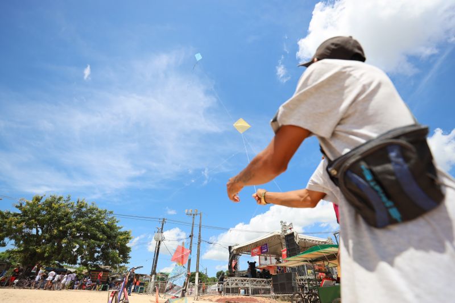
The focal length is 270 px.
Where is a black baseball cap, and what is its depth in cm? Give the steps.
Pixel: (338, 50)
Endpoints: (298, 64), (361, 46)
Size in the image = sqrt((361 - 298)^2 + (64 - 46)^2) = 66 px
Physical size ≈ 22.9 cm
Distance from the camera = focal length * physical size / size in the image = 270 * 22.9 / 66 = 93.7 cm
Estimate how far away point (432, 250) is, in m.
0.645
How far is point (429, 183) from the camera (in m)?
0.661
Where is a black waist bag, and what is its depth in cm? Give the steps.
Pixel: (389, 177)
Endpoints: (335, 183), (435, 169)
Size in the image = sqrt((435 - 335)^2 + (183 - 169)^2) = 101 px
Physical size ≈ 25.1 cm
Distance from the camera = focal length * physical size / size in the image = 270 * 25.1 / 101 = 67.1 cm
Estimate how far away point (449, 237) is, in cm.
64.7
